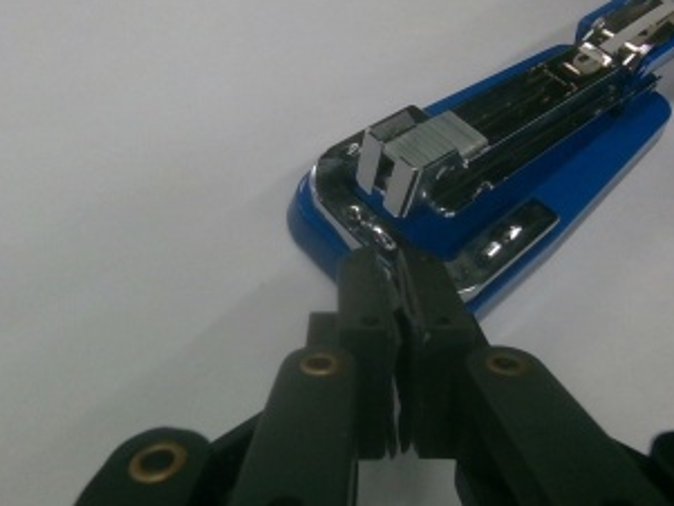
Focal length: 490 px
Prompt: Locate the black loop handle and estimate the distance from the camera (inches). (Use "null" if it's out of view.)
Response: null

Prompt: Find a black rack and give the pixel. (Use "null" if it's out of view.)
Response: null

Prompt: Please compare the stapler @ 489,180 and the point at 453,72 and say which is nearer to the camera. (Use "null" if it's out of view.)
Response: The stapler @ 489,180.

